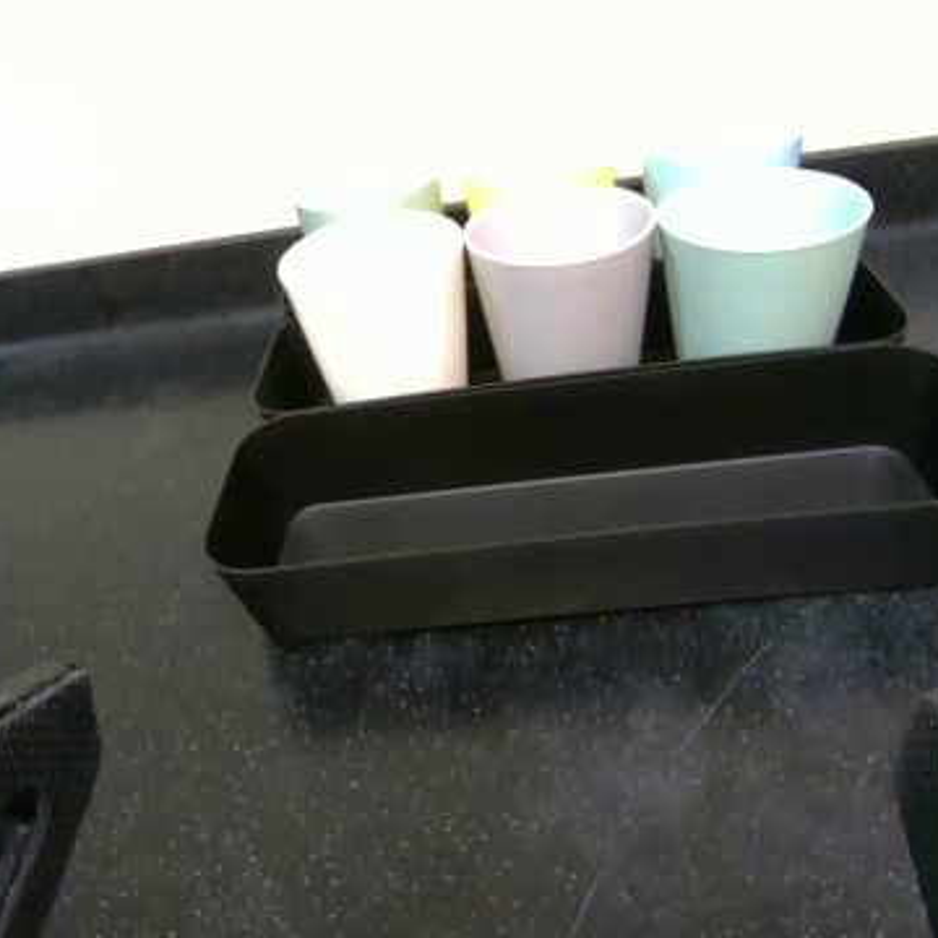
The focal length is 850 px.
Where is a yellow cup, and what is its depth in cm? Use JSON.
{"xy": [491, 183], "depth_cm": 40.1}
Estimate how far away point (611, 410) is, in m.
0.327
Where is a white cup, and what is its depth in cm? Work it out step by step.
Location: (371, 272)
Opposite edges: (297, 315), (463, 295)
Size in the image = sqrt((463 - 297)^2 + (315 - 295)^2) = 167 px
Actual size: about 6.9 cm
Distance from the camera = focal length * actual size / size in the image = 850 * 6.9 / 167 = 35.1 cm
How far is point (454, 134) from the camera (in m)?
0.464
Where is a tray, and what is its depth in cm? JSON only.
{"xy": [793, 472], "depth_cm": 32.7}
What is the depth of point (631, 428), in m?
0.331
